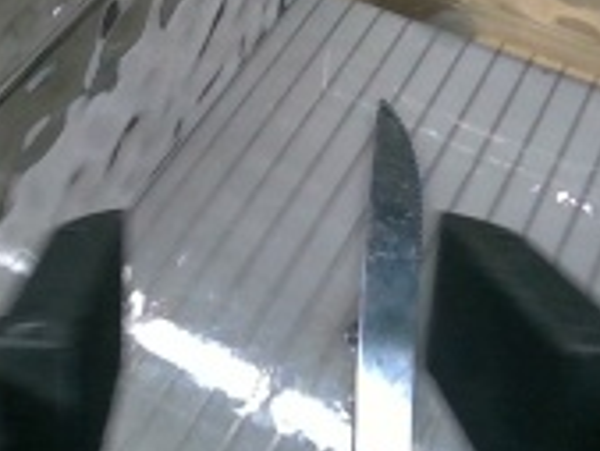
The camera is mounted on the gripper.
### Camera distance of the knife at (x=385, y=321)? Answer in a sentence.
Its depth is about 20 centimetres.

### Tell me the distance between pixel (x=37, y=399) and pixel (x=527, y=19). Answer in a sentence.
My estimate is 22 centimetres.

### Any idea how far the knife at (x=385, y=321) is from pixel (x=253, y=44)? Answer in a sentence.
They're about 10 centimetres apart.

